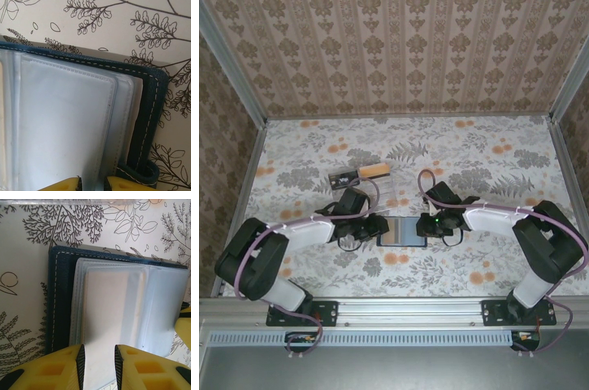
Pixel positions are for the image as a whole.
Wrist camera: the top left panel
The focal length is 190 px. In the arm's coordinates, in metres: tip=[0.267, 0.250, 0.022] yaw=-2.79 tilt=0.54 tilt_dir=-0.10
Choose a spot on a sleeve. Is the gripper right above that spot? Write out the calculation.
Sleeve: at (62, 123)
Spot straight below the gripper: (94, 185)
Gap right in the picture ≈ -0.017 m
Gap up in the picture ≈ 0.030 m
Picture right, in the arm's axes = (cos(yaw), sin(yaw)) = (cos(-2.79), sin(-2.79)) = (-0.939, -0.344)
Picture up, in the arm's axes = (-sin(yaw), cos(yaw)) = (0.344, -0.939)
Move = gap right * picture right + gap up * picture up = -0.017 * (-0.939, -0.344) + 0.030 * (0.344, -0.939) = (0.026, -0.022) m
Target = tip + move = (0.267, 0.250) + (0.026, -0.022) = (0.293, 0.228) m
Distance to move = sqrt(0.026^2 + (-0.022)^2) = 0.034 m
Lined up (within 0.02 m)? 0.034 >= 0.02, so no
